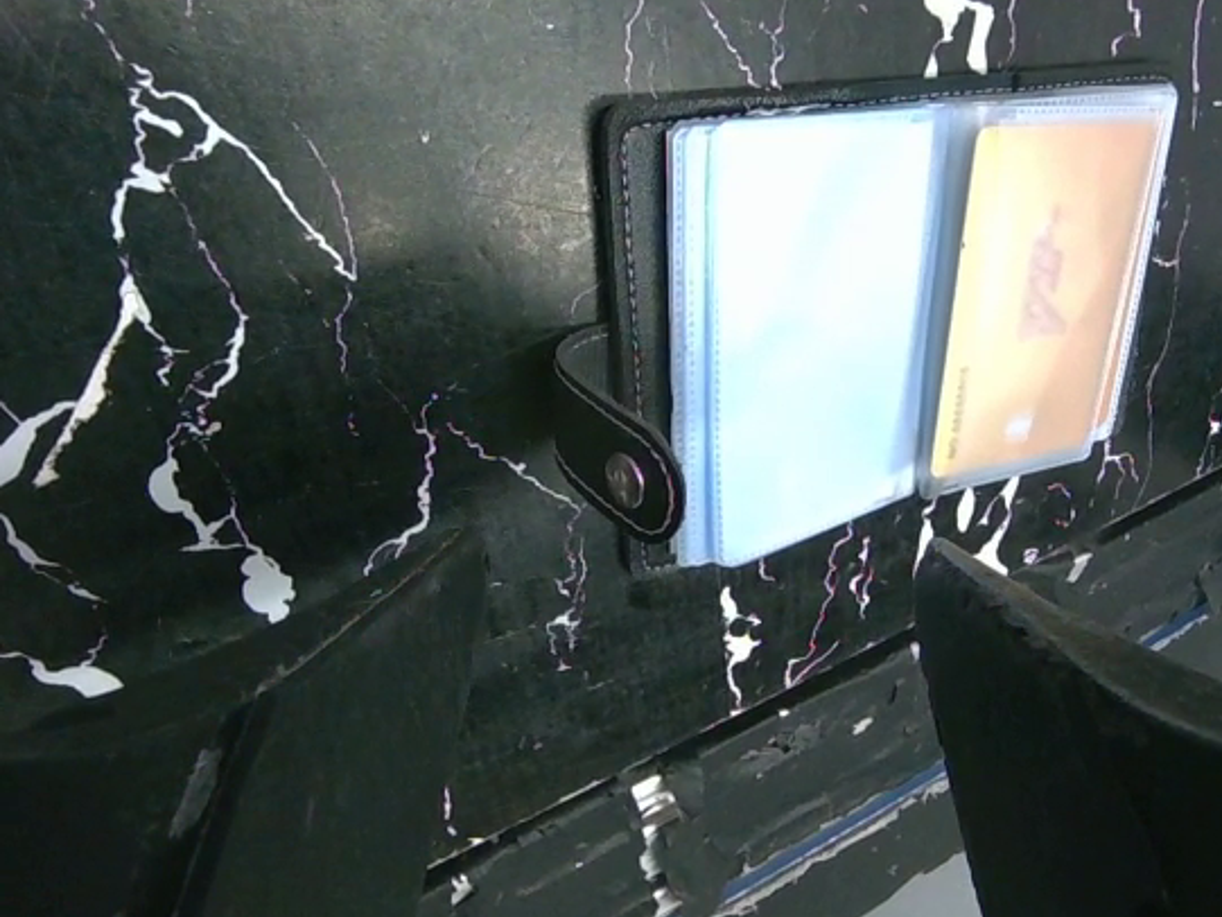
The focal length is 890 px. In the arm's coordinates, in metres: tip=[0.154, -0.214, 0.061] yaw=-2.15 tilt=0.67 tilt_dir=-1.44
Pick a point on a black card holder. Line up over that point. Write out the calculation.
Black card holder: at (793, 319)
Going straight down, the gripper lands at: (583, 441)
Gap right in the image ≈ 0.044 m
Gap up in the image ≈ 0.023 m
Image right, in the arm's axes = (cos(yaw), sin(yaw)) = (cos(-2.15), sin(-2.15)) = (-0.547, -0.837)
Image up, in the arm's axes = (-sin(yaw), cos(yaw)) = (0.837, -0.547)
Move = gap right × image right + gap up × image up = 0.044 × (-0.547, -0.837) + 0.023 × (0.837, -0.547) = (-0.005, -0.049) m
New position = tip + move = (0.154, -0.214) + (-0.005, -0.049) = (0.149, -0.263) m
Length of the move = √((-0.005)² + (-0.049)²) = 0.049 m
Lined up already (within 0.02 m)? 0.049 ≥ 0.02, so no
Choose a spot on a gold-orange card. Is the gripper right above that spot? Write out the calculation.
Gold-orange card: at (1044, 297)
Going straight down, the gripper lands at: (583, 441)
Gap right in the image ≈ 0.117 m
Gap up in the image ≈ 0.018 m
Image right, in the arm's axes = (cos(yaw), sin(yaw)) = (cos(-2.15), sin(-2.15)) = (-0.547, -0.837)
Image up, in the arm's axes = (-sin(yaw), cos(yaw)) = (0.837, -0.547)
Move = gap right × image right + gap up × image up = 0.117 × (-0.547, -0.837) + 0.018 × (0.837, -0.547) = (-0.049, -0.108) m
New position = tip + move = (0.154, -0.214) + (-0.049, -0.108) = (0.105, -0.322) m
Length of the move = √((-0.049)² + (-0.108)²) = 0.119 m
Lined up (within 0.02 m)? 0.119 ≥ 0.02, so no
